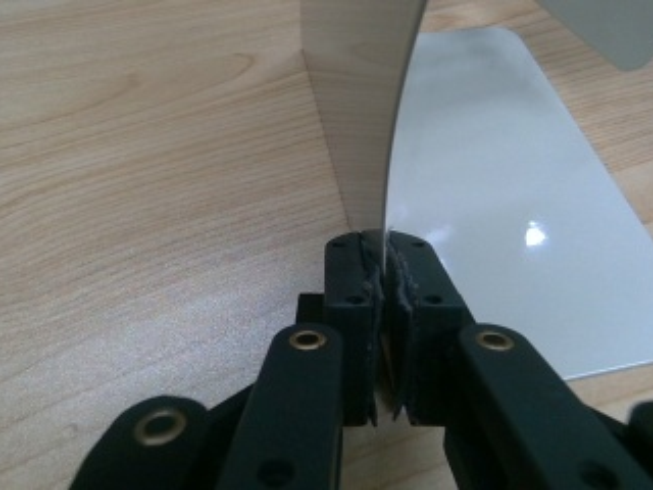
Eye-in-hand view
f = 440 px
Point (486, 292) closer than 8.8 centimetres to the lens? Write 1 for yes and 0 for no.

0

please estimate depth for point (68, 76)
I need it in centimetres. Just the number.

15.6

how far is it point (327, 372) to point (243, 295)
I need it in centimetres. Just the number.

5.6

